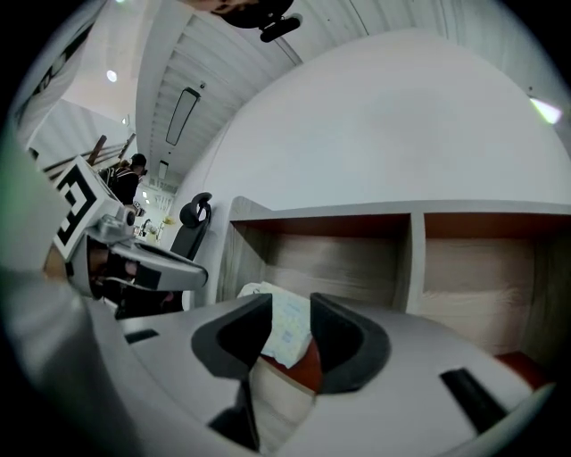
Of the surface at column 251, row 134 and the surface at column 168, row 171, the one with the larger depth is the surface at column 168, row 171.
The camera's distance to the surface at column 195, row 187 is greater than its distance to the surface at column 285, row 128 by 81.0 cm.
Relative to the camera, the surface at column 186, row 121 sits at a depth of 118.2 cm.
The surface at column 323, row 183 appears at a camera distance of 31.2 cm.
